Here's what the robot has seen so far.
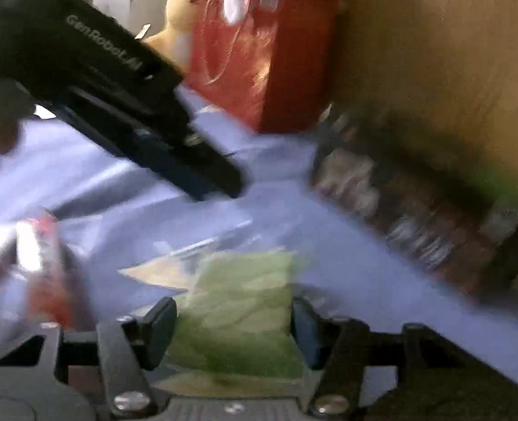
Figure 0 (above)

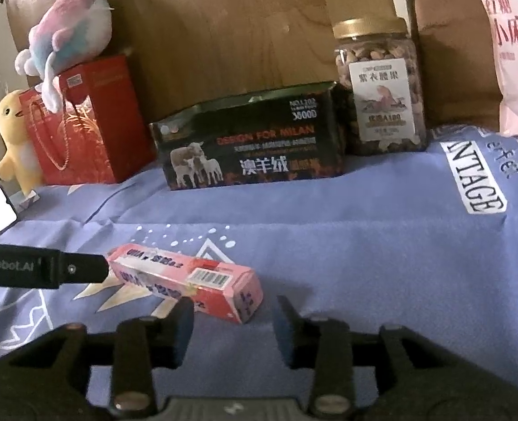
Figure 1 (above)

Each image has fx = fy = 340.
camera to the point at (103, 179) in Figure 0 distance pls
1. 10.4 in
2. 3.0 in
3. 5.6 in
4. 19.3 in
1.
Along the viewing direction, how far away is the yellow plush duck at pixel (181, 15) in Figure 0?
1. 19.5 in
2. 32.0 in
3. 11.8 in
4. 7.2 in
1.
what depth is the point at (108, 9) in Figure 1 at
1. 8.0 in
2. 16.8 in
2.
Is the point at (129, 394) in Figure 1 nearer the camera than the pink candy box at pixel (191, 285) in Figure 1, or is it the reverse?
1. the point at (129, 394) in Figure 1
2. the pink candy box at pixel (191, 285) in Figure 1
1.
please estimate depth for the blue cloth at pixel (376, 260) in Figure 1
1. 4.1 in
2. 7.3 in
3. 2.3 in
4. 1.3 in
2.
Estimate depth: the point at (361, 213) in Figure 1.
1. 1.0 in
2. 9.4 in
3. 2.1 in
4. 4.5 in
2.
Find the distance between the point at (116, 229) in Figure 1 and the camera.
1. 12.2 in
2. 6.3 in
1.
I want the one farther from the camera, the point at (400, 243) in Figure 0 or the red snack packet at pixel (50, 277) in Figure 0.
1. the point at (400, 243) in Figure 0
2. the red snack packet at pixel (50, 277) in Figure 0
1.
